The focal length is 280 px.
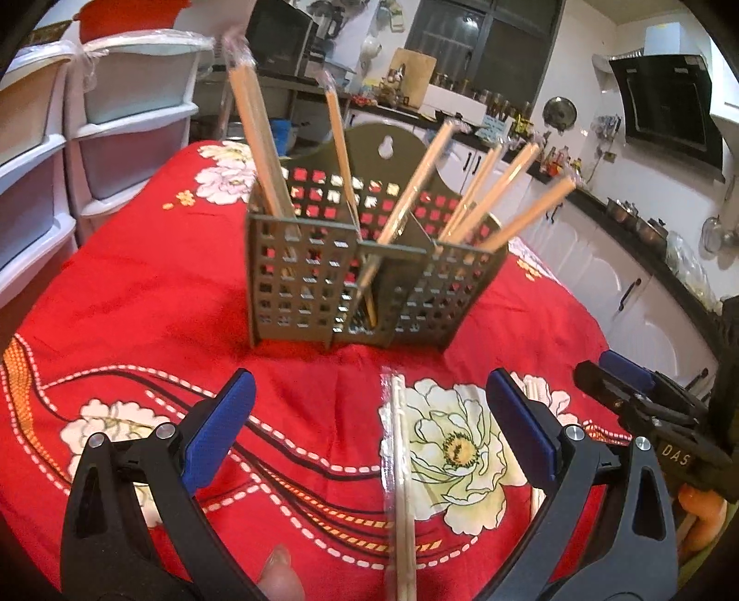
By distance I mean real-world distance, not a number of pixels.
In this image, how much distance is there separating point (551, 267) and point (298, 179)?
1332mm

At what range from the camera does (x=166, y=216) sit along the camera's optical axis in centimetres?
29.4

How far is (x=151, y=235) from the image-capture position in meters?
0.257

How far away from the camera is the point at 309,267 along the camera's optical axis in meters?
0.172

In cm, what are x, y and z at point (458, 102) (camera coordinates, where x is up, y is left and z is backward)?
(148.3, -69.1, -175.7)

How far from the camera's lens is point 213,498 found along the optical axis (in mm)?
110

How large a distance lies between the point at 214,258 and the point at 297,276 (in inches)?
5.68

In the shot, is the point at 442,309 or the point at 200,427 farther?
the point at 442,309

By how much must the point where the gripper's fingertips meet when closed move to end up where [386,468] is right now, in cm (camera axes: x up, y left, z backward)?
(-7.1, -1.1, -2.1)

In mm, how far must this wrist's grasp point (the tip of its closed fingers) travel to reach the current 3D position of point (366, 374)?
79

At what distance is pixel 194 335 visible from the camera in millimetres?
187

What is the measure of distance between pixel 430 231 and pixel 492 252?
73mm

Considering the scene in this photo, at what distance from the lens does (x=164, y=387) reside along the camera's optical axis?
14.8cm

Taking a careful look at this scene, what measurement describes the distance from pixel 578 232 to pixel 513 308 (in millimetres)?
1036

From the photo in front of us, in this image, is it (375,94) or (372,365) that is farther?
(375,94)

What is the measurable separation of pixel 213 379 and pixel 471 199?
24.7 cm

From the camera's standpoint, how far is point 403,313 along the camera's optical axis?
22.0cm

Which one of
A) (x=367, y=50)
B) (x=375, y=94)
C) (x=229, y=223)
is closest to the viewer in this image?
(x=229, y=223)

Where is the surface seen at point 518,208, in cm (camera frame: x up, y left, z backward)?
(56.5, -98.1, -162.0)

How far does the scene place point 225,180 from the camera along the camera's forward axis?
39.4cm

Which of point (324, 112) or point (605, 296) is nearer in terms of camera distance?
point (605, 296)

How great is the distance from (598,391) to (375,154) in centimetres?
22.3

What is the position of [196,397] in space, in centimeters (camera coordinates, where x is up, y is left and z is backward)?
(-6.7, 11.3, -15.3)

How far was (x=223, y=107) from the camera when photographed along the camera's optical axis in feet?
1.750

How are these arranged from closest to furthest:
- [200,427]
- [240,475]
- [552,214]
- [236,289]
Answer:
[200,427] → [240,475] → [236,289] → [552,214]

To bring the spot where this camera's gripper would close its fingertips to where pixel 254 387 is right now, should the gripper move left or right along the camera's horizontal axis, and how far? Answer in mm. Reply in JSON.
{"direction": "left", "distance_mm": 47}

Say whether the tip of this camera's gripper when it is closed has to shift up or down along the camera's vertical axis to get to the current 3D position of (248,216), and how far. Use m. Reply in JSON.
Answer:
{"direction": "up", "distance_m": 0.077}
